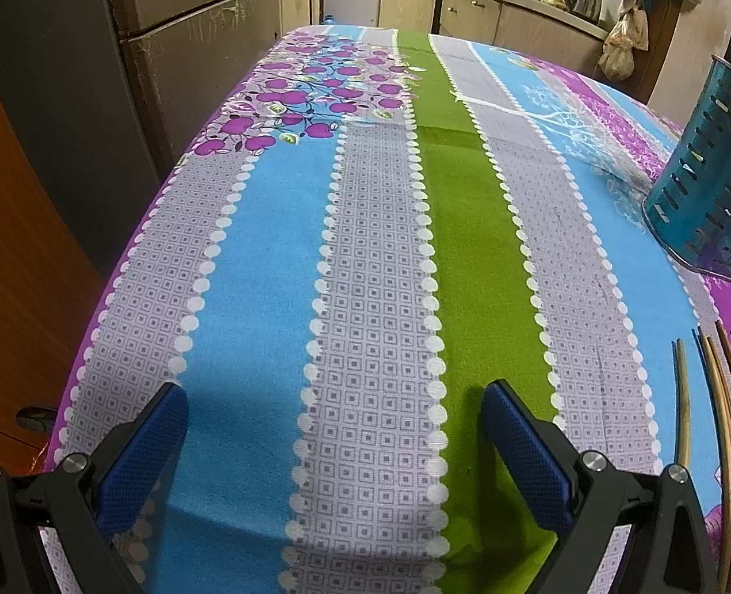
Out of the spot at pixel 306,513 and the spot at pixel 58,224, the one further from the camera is the spot at pixel 58,224.
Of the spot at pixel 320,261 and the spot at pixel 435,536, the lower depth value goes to the spot at pixel 435,536.
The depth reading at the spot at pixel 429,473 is 10 cm.
